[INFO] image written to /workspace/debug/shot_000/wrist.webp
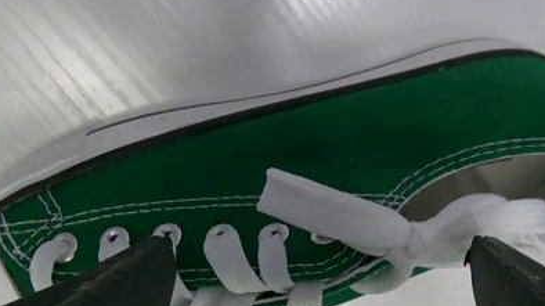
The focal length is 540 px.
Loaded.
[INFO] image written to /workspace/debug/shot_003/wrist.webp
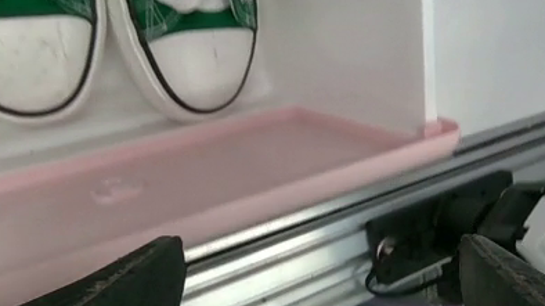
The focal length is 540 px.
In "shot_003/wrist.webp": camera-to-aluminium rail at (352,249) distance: 0.522 m
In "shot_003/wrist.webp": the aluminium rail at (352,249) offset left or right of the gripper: right 0.015 m
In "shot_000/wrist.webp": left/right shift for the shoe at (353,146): right 0.009 m
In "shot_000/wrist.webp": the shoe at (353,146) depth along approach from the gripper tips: 0.036 m
